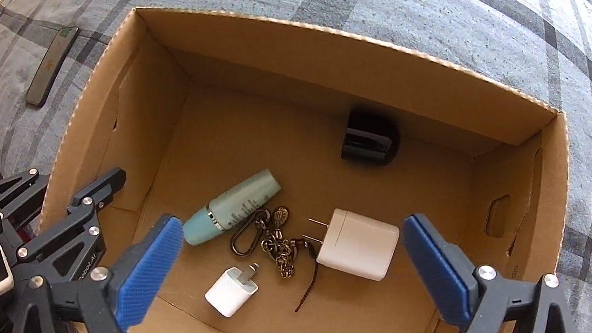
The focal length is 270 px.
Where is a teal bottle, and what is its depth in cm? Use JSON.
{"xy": [229, 214], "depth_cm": 18.9}
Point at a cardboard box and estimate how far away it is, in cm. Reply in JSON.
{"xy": [95, 80], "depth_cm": 14.2}
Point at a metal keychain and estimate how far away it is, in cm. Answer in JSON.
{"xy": [275, 239], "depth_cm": 19.9}
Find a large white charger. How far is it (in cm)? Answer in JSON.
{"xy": [356, 244], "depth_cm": 17.1}
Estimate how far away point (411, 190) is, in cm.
20.2
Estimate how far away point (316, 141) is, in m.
0.22
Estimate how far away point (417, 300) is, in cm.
17.4
